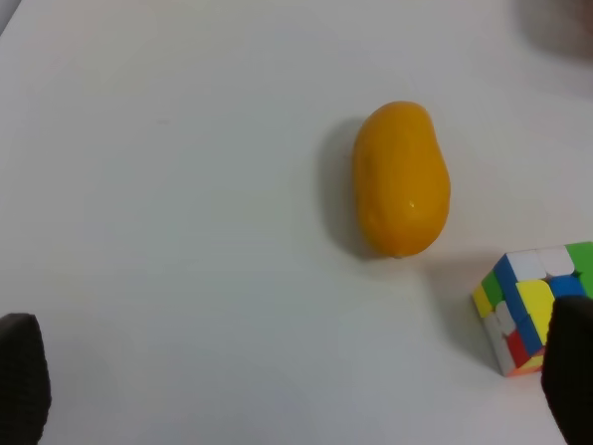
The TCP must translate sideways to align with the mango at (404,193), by 6 centimeters right.
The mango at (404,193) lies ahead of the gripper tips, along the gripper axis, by 18 centimeters.
